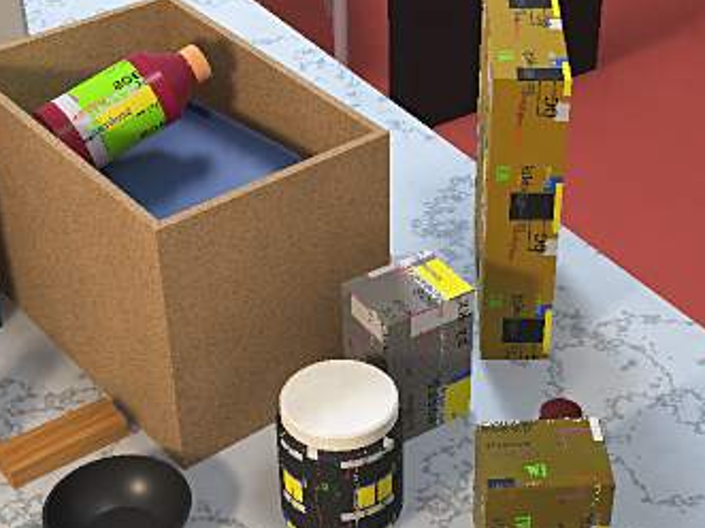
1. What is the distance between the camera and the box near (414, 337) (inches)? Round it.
41 in
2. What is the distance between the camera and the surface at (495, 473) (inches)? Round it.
35 in
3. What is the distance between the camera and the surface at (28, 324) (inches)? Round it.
48 in
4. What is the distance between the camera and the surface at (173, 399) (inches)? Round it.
41 in
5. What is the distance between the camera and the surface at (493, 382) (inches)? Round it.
46 in
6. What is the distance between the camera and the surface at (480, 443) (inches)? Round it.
36 in
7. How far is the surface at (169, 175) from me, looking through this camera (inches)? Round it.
44 in
